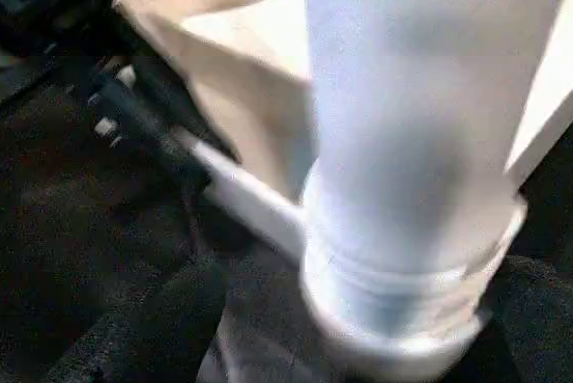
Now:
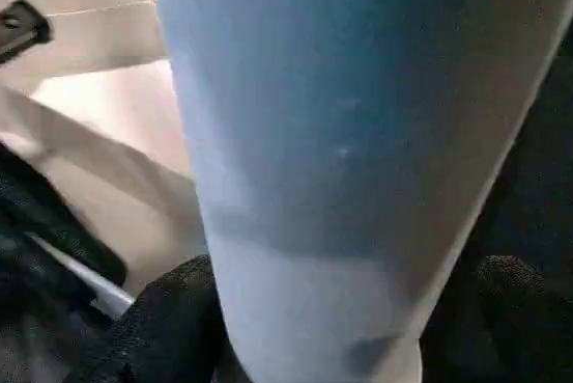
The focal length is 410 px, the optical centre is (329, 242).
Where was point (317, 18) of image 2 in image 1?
out of view
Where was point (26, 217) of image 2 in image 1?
[171, 121]
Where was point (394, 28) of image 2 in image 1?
out of view
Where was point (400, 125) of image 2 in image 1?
out of view
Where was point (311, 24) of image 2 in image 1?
out of view
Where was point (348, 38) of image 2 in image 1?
out of view
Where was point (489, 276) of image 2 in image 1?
on the gripper
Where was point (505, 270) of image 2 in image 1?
on the gripper
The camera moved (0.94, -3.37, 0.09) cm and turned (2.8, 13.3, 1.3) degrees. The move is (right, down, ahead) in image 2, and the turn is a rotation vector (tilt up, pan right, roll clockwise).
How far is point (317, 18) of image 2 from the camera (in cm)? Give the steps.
In image 1: out of view, so can't triangulate
Estimated depth ≈ 3.4 cm
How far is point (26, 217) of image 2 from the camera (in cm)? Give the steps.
In image 1: (171, 121)
Lens distortion: small
Without the rotation = (171, 121) rotated by (-2.8, -13.3, -1.3) degrees = (49, 134)
Disparity in y = 134 - 217 = -83 px
Pixels from centre = 134 - 242 = -108 px
Depth = (focal length * move down - pixels from centre * move ahead) / disparity = (410 * (-3.37) - (-108) * 0.09) / (-83) = (-1381.7 - (-9.72)) / (-83) = -1371.98 / (-83) = 16.5 cm
